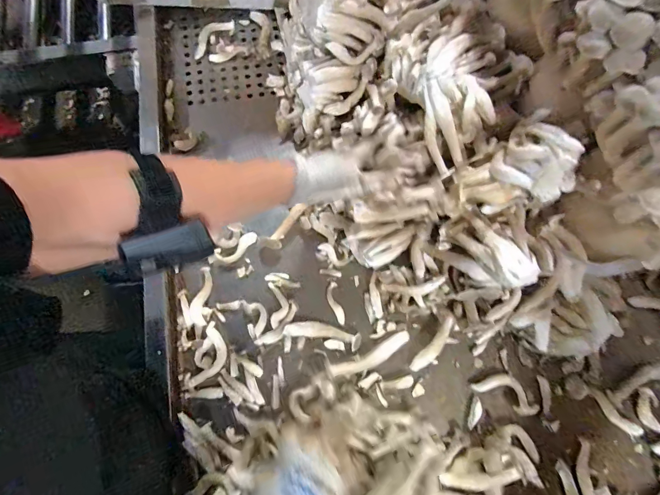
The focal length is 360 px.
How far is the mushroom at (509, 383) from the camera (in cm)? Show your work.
Opposite edges: (472, 383), (535, 414)
Actual size: about 9.2 cm
Size in pixels = sqrt((535 - 472)^2 + (414 - 383)^2) = 70 px
Distance = focal length * actual size / size in pixels = 360 * 9.2 / 70 = 47.3 cm
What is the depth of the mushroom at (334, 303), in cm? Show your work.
Opposite edges: (330, 282), (342, 326)
Actual size: about 6.2 cm
Size in pixels = sqrt((342 - 330)^2 + (326 - 282)^2) = 46 px
Distance = focal length * actual size / size in pixels = 360 * 6.2 / 46 = 48.5 cm
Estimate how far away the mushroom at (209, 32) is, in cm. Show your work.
Opposite edges: (194, 53), (234, 22)
Actual size: about 9.0 cm
Size in pixels = sqrt((234 - 194)^2 + (53 - 22)^2) = 51 px
Distance = focal length * actual size / size in pixels = 360 * 9.0 / 51 = 63.5 cm
